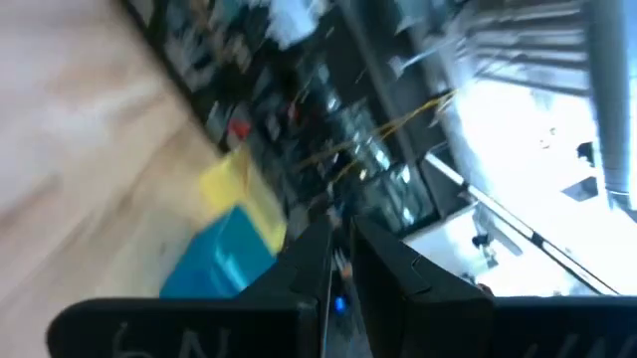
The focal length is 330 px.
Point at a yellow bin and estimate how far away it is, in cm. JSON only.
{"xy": [233, 184], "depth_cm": 53.9}
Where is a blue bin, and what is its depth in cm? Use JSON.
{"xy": [226, 259], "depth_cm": 48.2}
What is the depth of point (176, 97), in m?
0.644
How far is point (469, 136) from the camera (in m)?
3.668
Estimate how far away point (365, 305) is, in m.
0.089
